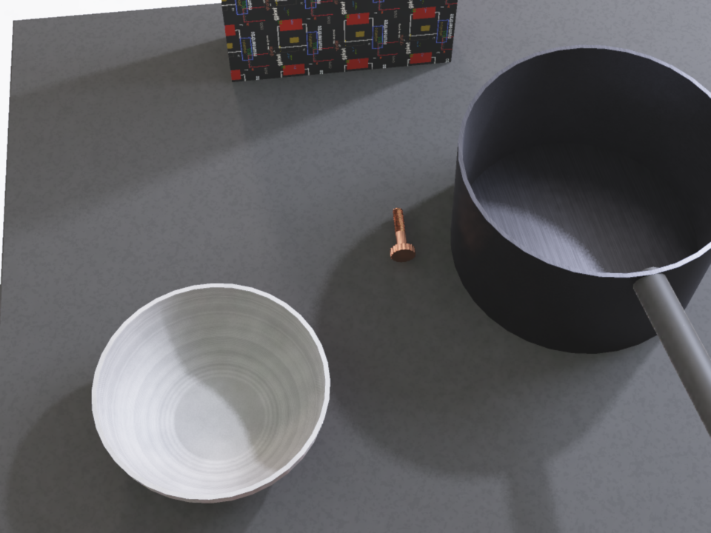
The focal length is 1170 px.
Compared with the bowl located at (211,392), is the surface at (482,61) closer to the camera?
no

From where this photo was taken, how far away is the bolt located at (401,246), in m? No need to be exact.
0.88

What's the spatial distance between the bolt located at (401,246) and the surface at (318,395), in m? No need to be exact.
0.15

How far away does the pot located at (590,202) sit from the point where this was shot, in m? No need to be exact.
0.92

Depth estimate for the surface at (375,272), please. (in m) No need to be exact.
0.89

